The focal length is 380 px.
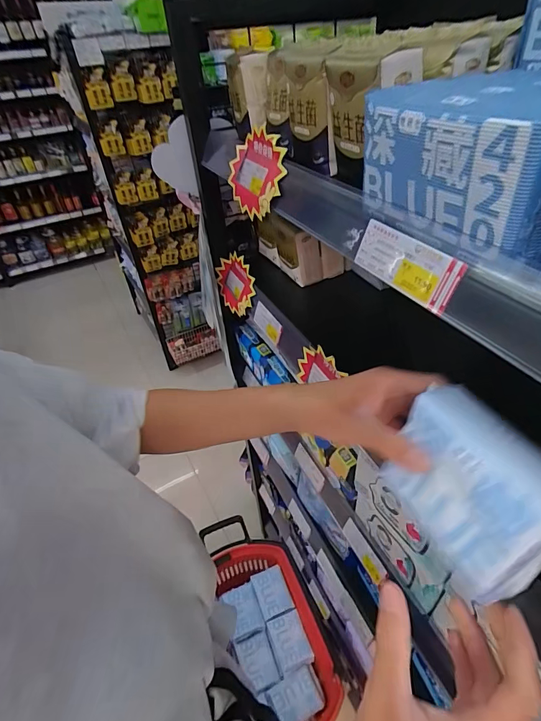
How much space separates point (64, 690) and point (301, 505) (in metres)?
0.699

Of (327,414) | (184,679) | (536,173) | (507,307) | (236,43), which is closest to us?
(536,173)

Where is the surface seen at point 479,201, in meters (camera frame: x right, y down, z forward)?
(0.127, -0.097, 0.231)

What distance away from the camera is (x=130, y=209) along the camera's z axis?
1.645 meters

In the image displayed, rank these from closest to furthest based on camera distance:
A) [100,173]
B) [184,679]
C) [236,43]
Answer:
1. [184,679]
2. [236,43]
3. [100,173]

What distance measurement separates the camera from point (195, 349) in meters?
2.112

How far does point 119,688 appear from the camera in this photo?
0.286 meters

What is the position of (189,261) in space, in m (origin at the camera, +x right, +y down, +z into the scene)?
(-0.412, -0.504, 1.932)

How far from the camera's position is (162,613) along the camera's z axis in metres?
0.372

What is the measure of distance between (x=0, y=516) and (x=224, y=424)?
18.6 centimetres

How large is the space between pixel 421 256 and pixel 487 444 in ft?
0.455

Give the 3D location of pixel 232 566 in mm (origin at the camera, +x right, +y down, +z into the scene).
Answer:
(-115, 630, 1162)

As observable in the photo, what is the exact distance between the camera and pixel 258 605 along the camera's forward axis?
102.7 centimetres

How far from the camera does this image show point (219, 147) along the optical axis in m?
0.650

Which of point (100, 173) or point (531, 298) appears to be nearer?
point (531, 298)

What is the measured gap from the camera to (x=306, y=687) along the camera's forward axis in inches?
36.76

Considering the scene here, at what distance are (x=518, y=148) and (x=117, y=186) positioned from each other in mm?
1699

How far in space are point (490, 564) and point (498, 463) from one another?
0.064 meters

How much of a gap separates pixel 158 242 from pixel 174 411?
1512 millimetres

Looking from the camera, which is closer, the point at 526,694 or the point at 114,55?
the point at 526,694

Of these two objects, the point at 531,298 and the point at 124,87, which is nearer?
the point at 531,298

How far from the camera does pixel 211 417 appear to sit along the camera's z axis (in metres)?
0.384

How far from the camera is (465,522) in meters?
0.249
